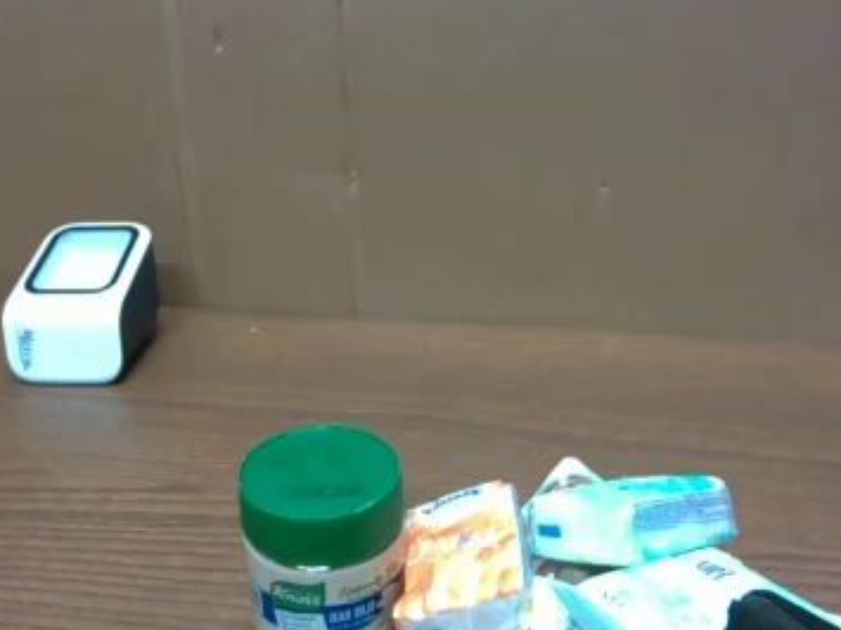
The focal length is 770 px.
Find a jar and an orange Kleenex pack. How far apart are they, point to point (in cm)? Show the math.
Jar: at (321, 477), depth ≈ 29.9 cm
Orange Kleenex pack: at (463, 607), depth ≈ 28.2 cm
Offset in the image plane ≈ 6.9 cm
Depth offset = 29.9 - 28.2 = 1.7 cm
Total distance = √(offset in the image plane² + depth offset²) = √(6.9² + 1.7²) = 7.1 cm
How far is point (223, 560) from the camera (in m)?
0.38
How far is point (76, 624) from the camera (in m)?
0.35
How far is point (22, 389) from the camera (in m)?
0.56
